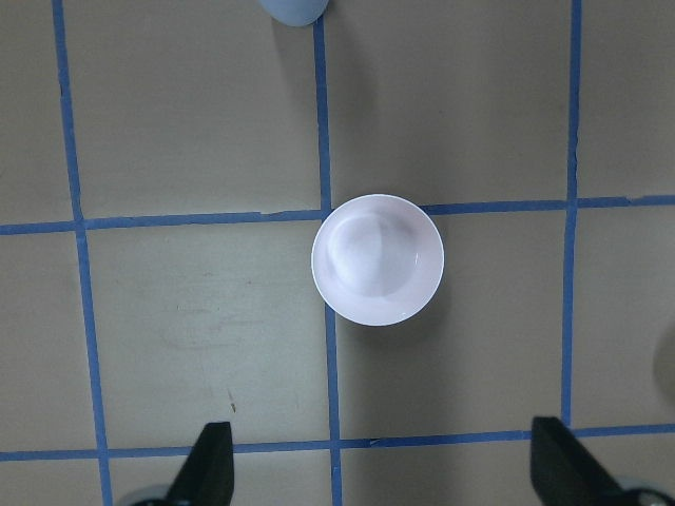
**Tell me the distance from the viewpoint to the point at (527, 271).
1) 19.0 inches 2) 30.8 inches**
1

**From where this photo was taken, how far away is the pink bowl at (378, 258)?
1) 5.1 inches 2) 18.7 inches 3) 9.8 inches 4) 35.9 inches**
2

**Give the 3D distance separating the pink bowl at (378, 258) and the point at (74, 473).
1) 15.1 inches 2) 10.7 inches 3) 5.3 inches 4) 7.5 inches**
1

